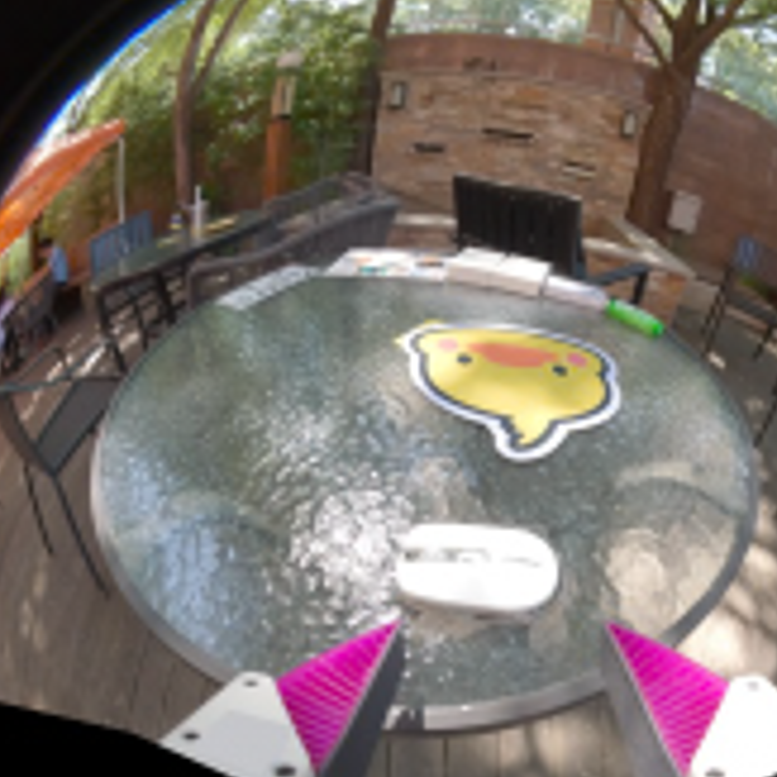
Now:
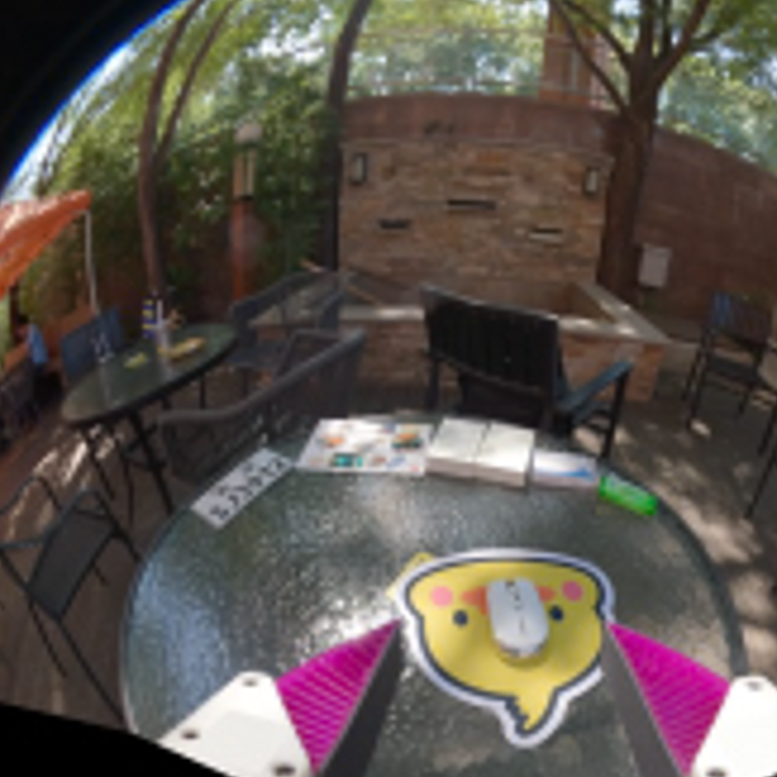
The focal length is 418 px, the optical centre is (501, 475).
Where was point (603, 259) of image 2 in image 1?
[634, 198]
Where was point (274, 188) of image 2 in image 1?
[311, 109]
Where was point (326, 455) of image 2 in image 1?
[352, 267]
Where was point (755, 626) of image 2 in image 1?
[757, 545]
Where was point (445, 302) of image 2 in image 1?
[475, 184]
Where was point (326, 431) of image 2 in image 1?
[354, 255]
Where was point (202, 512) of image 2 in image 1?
[225, 302]
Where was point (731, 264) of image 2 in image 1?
[762, 222]
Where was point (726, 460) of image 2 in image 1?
[740, 391]
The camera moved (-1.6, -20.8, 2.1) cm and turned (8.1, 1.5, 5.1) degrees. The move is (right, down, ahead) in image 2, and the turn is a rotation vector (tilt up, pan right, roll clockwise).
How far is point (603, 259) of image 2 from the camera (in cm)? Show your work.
In image 1: (634, 198)
Lens distortion: too large to triangulate
Depth ≈ 372.2 cm
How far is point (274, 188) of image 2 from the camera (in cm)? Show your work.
In image 1: (311, 109)
Lens distortion: too large to triangulate
Depth ≈ 243.1 cm
